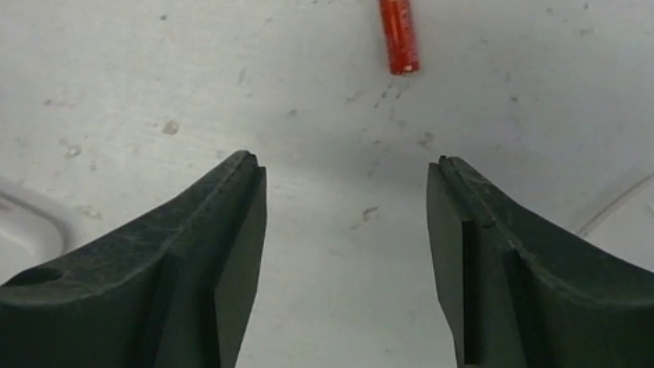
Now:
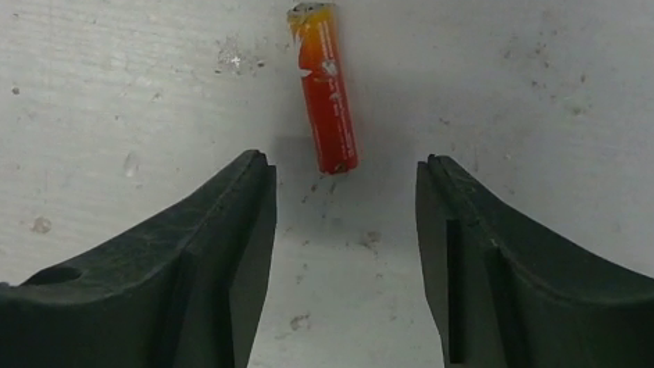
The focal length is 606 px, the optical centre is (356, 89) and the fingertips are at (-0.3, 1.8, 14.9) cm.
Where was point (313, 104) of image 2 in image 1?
[387, 18]
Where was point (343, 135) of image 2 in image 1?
[410, 43]
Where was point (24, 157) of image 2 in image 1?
[163, 71]
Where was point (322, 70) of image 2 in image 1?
out of view
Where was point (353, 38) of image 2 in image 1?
out of view
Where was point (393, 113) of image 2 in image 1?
[445, 32]
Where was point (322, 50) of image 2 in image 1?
out of view
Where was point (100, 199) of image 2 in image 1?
[219, 105]
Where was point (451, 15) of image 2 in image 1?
out of view
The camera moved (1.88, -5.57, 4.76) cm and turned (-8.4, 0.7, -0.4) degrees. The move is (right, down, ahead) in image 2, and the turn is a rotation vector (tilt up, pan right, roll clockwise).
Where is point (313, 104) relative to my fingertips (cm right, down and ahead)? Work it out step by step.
Same point in image 1: (387, 18)
Lens distortion: small
Corrected for the turn = (387, 18) rotated by (8.4, -0.7, 0.4) degrees = (381, -74)
Disparity in y = -74 − 104 = -178 px
Pixels from centre = -74 − 89 = -163 px
Depth = (focal length × move down − pixels from centre × move ahead) / disparity = (606 × (-5.57) − (-163) × 4.76) / (-178) = (-3375.42 − (-775.88)) / (-178) = -2599.54 / (-178) = 14.6 cm
Right of the camera = (x − centre x) × depth / focal length = (313 − 356) × 14.6 / 606 = -1.0 cm
Down from the camera = (y − centre y) × depth / focal length = (104 − 89) × 14.6 / 606 = 0.4 cm
Offset = (right, down, depth) − fingertips = (-1.0, 0.4, 14.6) − (-0.3, 1.8, 14.9) = (-0.7, -1.4, -0.3) cm
Between the fingers? maybe
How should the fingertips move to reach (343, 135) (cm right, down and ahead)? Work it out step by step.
Same point in image 1: (410, 43)
Lens distortion: small
Corrected for the turn = (410, 43) rotated by (8.4, -0.7, 0.4) degrees = (404, -48)
Disparity in y = -48 − 135 = -183 px
Pixels from centre = -48 − 89 = -137 px
Depth = (focal length × move down − pixels from centre × move ahead) / disparity = (606 × (-5.57) − (-137) × 4.76) / (-183) = (-3375.42 − (-652.12)) / (-183) = -2723.3 / (-183) = 14.9 cm
Right of the camera = (x − centre x) × depth / focal length = (343 − 356) × 14.9 / 606 = -0.3 cm
Down from the camera = (y − centre y) × depth / focal length = (135 − 89) × 14.9 / 606 = 1.1 cm
Offset = (right, down, depth) − fingertips = (-0.3, 1.1, 14.9) − (-0.3, 1.8, 14.9) = (0.0, -0.7, 0.0) cm
Between the fingers? maybe
